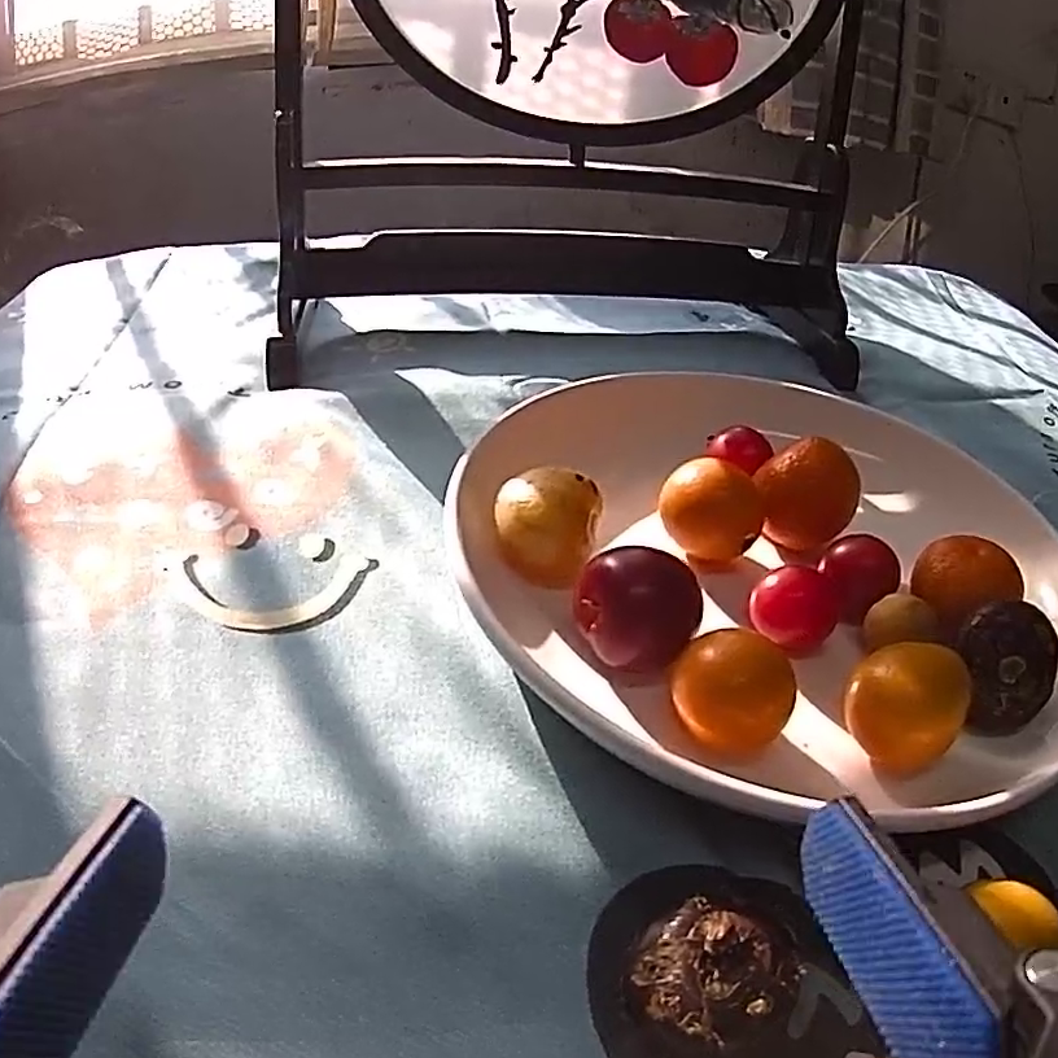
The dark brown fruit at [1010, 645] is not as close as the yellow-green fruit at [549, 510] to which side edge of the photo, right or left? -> Left.
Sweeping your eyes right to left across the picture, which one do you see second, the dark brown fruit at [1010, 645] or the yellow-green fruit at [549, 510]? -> The yellow-green fruit.
